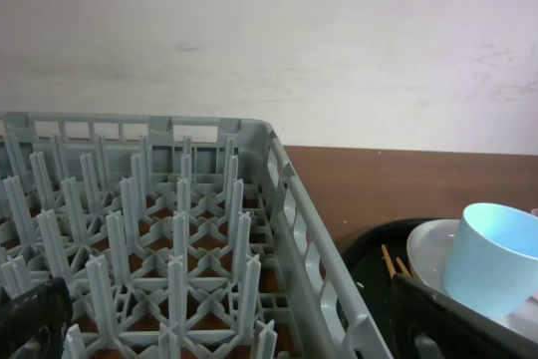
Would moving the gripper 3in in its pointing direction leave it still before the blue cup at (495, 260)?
Yes.
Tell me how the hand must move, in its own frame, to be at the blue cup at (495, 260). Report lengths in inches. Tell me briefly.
You'd move 8.5in to the right, 4.0in down and 5.3in forward.
